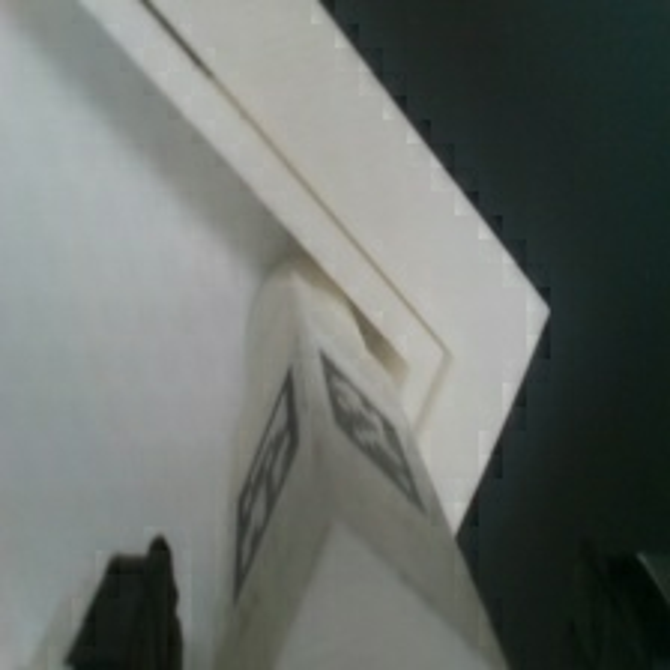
Operator: Estimate how far from the lens the spot at column 163, row 279 is. [m] Answer in a sentence.
Robot: The camera is separated from the spot at column 163, row 279 by 0.132m.
Operator: What's the distance from my viewpoint to the spot at column 10, row 225 (m)? Answer in a sentence.
Robot: The camera is separated from the spot at column 10, row 225 by 0.123m.
Operator: Please report the distance between the lens and the spot at column 480, row 327. [m] Answer in a sentence.
Robot: Looking through the camera, the spot at column 480, row 327 is about 0.122m away.
Operator: the depth at the spot at column 644, row 37 (m)? Answer in a sentence.
Robot: By my estimate, the spot at column 644, row 37 is 0.146m from the camera.
